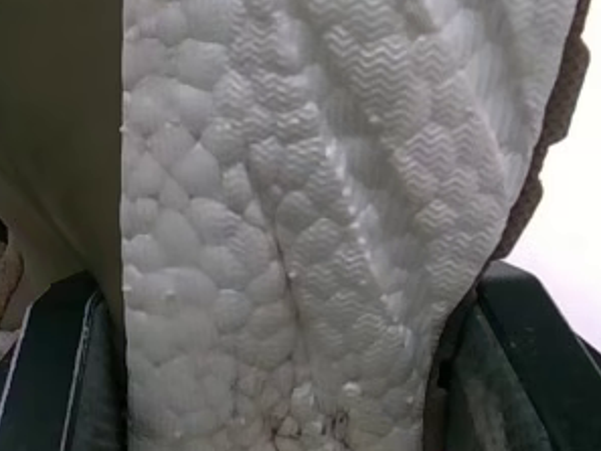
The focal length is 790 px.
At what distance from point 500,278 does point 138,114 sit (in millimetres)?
40

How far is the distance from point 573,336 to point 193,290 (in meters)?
0.04

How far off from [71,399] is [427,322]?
3.5cm

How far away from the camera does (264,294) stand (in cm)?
7.5

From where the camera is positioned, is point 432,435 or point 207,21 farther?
point 432,435

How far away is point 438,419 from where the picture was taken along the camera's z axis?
89mm

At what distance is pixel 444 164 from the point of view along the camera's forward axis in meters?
0.07

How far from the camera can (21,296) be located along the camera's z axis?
0.10 meters

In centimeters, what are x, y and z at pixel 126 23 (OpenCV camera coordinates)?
(-1.5, -1.8, 6.7)

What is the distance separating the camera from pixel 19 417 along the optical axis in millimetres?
65

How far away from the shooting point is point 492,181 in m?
0.07

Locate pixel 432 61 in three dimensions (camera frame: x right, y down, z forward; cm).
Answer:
(1.1, -1.4, 6.8)

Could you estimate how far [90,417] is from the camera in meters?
0.07

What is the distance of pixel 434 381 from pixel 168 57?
4.4 cm

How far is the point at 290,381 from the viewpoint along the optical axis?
0.08 meters

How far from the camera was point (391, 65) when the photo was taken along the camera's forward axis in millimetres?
67

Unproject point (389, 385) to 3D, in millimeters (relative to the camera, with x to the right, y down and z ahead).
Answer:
(9, 16, 81)
